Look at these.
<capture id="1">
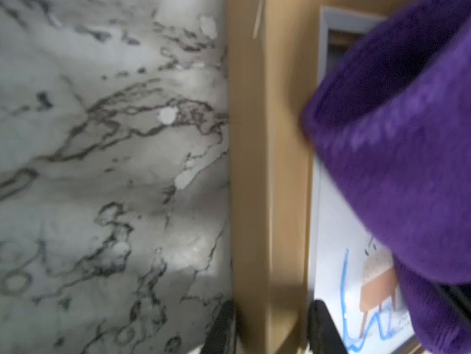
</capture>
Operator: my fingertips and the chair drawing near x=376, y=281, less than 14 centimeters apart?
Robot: yep
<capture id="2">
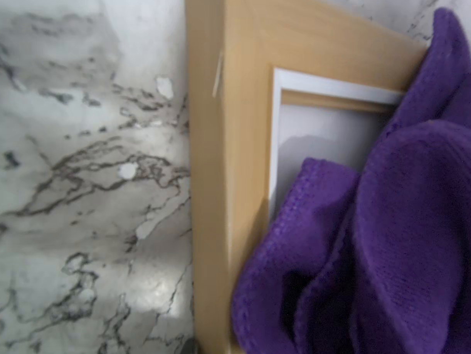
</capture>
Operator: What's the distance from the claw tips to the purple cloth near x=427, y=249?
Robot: 7.6 centimeters
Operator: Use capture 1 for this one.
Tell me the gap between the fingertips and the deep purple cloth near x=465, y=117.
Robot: 8.0 centimeters
